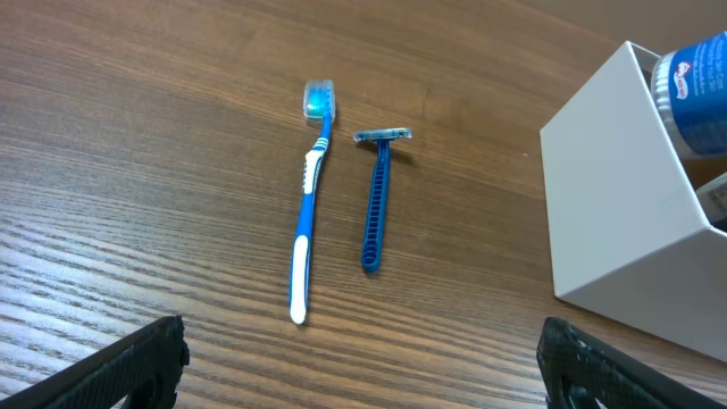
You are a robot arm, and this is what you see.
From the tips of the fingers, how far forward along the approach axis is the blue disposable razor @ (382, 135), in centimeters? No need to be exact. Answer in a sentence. The remaining forward travel before the fingers are even with the blue disposable razor @ (382, 135) is 20 centimeters.
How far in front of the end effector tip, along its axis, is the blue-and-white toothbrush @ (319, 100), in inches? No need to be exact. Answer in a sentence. The forward distance from the fingertips along the tool axis to the blue-and-white toothbrush @ (319, 100) is 9 inches.
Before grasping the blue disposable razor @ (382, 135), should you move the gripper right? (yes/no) yes
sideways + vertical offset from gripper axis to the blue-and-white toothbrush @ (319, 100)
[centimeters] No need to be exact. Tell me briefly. It's 3 centimeters left and 2 centimeters up.
